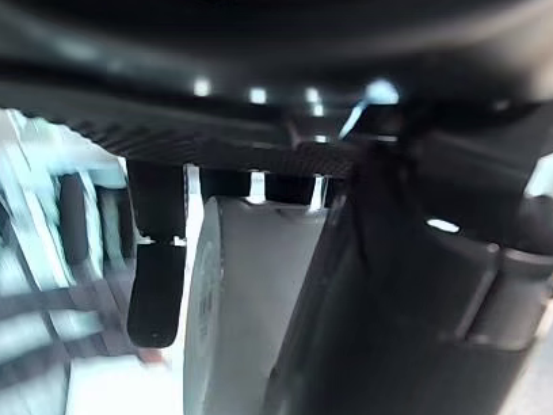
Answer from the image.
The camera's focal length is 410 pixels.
How far off is the spot at pixel x=475, y=255 from whoever took this picture (centimeters)?
=> About 4.9 centimetres from the camera.
How far is the spot at pixel x=481, y=57 from me, looking through this camera (centimeters)?
=> That's 4.6 centimetres.
Estimate how far from the lens the spot at pixel x=216, y=357 is. Report lengths in centimeters.
=> About 8.8 centimetres.
